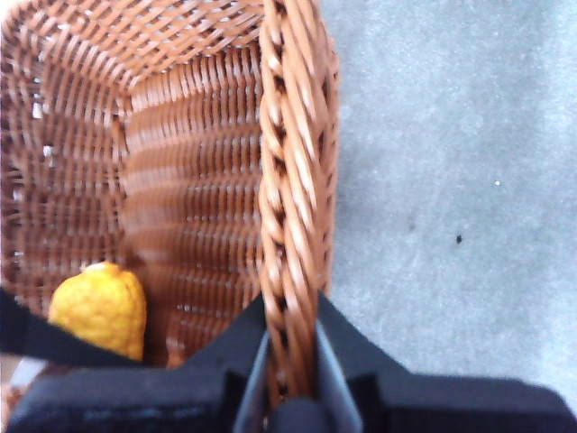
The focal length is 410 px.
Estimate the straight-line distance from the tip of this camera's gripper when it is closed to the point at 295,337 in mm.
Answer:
41

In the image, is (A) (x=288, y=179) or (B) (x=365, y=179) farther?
(B) (x=365, y=179)

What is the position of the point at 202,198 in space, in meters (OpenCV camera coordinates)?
(-0.045, -0.008, 0.194)

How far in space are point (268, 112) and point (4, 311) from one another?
0.125 m

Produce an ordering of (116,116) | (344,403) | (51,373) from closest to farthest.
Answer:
1. (344,403)
2. (51,373)
3. (116,116)

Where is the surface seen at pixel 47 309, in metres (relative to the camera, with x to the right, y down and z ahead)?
(-0.121, 0.046, 0.199)

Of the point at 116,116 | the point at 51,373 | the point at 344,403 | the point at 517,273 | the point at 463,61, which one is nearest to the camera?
the point at 344,403

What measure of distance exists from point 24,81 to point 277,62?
0.173 metres

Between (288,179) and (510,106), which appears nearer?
(288,179)

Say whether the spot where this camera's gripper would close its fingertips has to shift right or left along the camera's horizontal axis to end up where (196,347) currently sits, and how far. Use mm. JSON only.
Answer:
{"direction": "left", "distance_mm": 44}

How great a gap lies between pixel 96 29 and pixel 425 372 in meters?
0.235

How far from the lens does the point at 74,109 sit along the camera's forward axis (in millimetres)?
221

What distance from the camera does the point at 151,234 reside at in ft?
0.694

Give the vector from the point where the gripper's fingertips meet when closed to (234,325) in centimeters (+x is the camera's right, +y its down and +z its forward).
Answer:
(-1.5, 0.1, -3.4)

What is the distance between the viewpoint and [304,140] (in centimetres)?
9.3

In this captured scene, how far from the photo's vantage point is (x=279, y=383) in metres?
0.091

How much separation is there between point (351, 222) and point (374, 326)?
0.059 m

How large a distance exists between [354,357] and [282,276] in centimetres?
2.4

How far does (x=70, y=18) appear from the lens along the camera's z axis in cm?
19.8

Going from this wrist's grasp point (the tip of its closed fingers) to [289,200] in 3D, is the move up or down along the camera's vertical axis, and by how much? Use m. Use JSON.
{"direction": "up", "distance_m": 0.029}

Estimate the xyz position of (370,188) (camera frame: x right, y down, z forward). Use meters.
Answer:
(0.042, -0.015, 0.231)

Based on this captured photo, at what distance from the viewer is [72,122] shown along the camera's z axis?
0.221m

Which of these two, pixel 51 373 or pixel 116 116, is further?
pixel 116 116

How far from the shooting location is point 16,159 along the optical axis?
20.2 cm

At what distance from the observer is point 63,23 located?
0.199 m

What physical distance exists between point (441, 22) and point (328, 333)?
0.647 ft

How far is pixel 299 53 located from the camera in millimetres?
94
